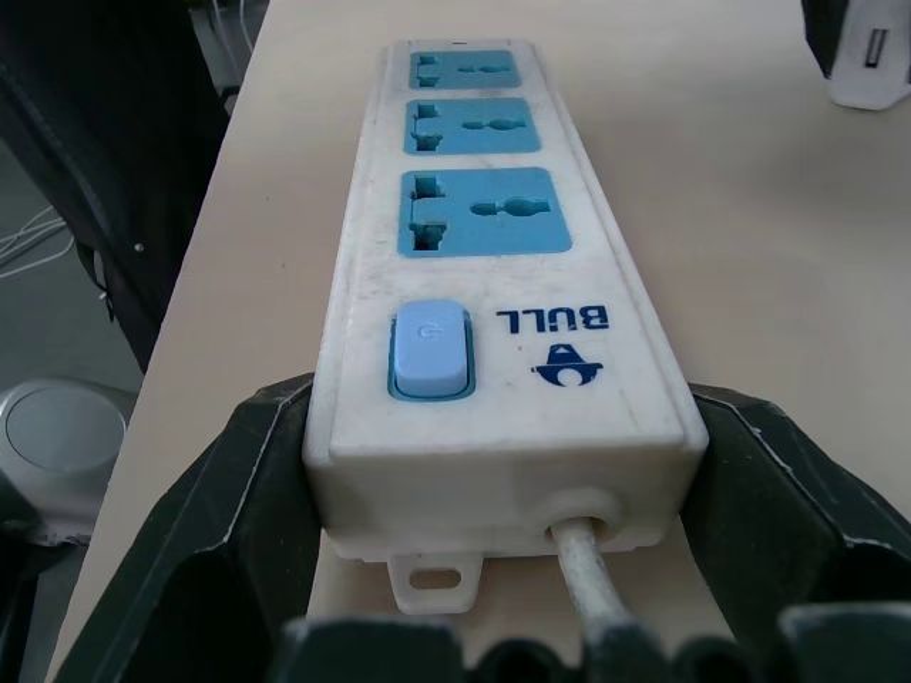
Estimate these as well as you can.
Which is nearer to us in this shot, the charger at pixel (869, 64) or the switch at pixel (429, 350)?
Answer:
The switch is nearer.
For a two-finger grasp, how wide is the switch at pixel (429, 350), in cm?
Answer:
Looks like 1.2 centimeters.
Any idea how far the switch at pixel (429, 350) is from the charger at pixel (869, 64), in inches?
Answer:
Somewhere around 8.2 inches.
